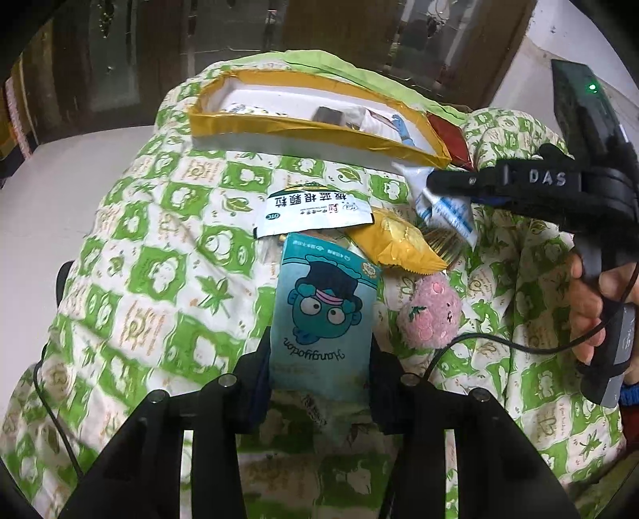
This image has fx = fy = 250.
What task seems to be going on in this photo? Picking up small packets with grippers
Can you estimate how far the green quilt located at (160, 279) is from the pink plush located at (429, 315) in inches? Straight line: 7.2 inches.
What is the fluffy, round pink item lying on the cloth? A pink plush or pom-pom
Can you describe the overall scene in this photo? A black gripper reaches over a green and white patterned cloth with small packets, a fluffy pink item and a shallow open box on it. A hand holds a second black device at the right, and dark cabinet-like panels stand in the background.
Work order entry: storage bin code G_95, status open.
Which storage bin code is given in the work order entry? G_95
